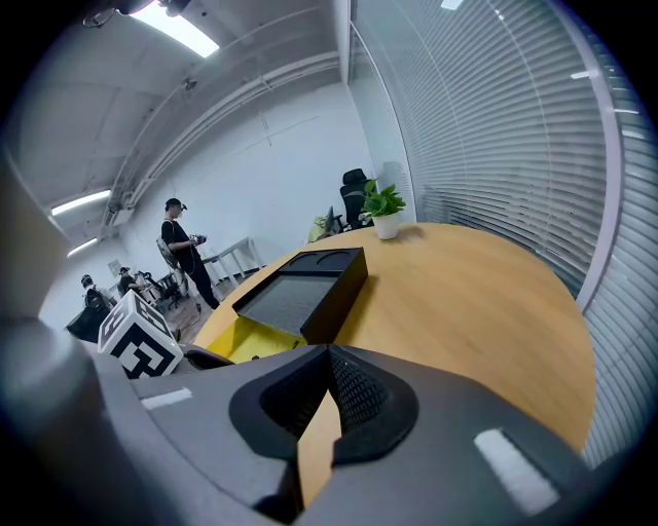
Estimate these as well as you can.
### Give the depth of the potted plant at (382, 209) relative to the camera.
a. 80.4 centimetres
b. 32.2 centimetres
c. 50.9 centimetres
c. 50.9 centimetres

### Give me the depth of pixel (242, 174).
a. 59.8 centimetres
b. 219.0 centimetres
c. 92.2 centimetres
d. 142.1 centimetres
b. 219.0 centimetres

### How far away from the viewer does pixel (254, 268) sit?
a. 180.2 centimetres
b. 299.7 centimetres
b. 299.7 centimetres

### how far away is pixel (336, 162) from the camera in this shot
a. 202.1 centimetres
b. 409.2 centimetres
a. 202.1 centimetres

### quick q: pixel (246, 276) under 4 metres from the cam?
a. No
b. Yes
b. Yes

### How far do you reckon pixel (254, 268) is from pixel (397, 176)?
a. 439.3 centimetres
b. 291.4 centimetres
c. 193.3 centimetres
b. 291.4 centimetres

